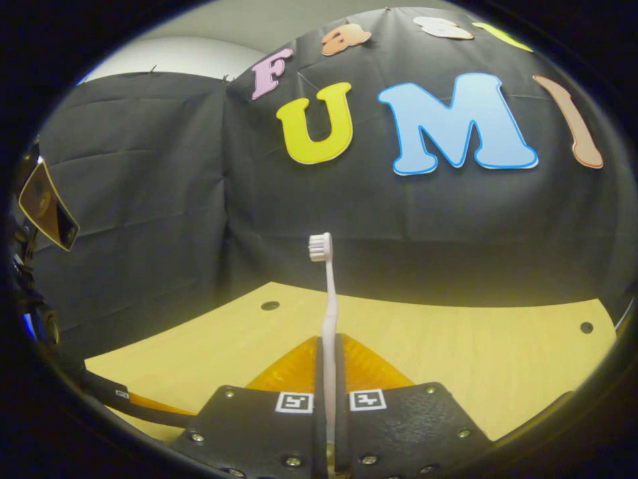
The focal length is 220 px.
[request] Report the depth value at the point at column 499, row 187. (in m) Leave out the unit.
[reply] 0.323
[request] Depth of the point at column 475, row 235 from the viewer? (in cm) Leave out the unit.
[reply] 38.5
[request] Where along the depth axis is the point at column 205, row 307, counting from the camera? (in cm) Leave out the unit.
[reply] 78.3
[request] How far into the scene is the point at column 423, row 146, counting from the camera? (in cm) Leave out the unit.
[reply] 42.3
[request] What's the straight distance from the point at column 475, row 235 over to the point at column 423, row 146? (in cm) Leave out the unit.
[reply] 26.5
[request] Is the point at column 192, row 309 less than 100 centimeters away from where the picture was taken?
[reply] yes
